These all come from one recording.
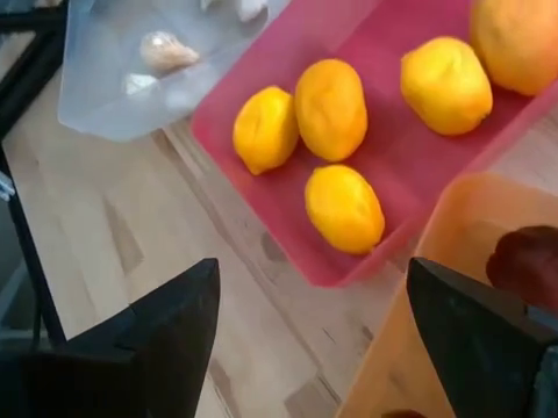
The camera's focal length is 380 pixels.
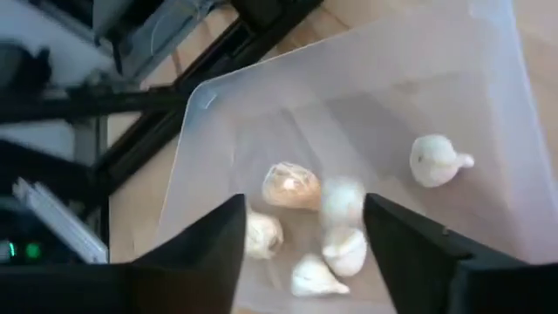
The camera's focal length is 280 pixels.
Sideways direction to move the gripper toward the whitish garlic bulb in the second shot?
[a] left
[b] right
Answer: [b]
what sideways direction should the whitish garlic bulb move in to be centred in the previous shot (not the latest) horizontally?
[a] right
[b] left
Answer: [a]
